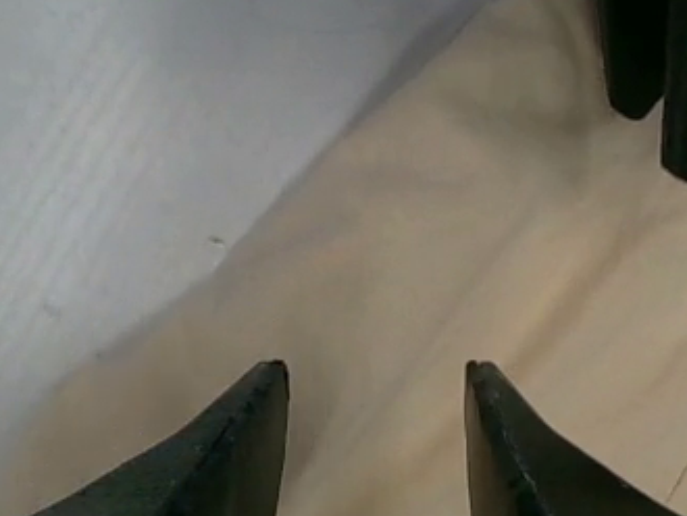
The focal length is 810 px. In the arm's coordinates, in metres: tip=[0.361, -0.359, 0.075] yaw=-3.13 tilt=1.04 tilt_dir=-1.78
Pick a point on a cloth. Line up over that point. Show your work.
Cloth: at (496, 219)
Going straight down, the gripper lands at: (295, 374)
Offset right in the picture ~ 0.060 m
Offset up in the picture ~ 0.045 m
Picture right, in the arm's axes = (cos(yaw), sin(yaw)) = (cos(-3.13), sin(-3.13)) = (-1.000, -0.012)
Picture up, in the arm's axes = (-sin(yaw), cos(yaw)) = (0.012, -1.000)
Move = offset right * picture right + offset up * picture up = 0.060 * (-1.000, -0.012) + 0.045 * (0.012, -1.000) = (-0.059, -0.046) m
Target = tip + move = (0.361, -0.359) + (-0.059, -0.046) = (0.302, -0.405) m
Distance to move = sqrt((-0.059)**2 + (-0.046)**2) = 0.075 m
Lined up before the move (within 0.02 m)? 0.075 >= 0.02, so no
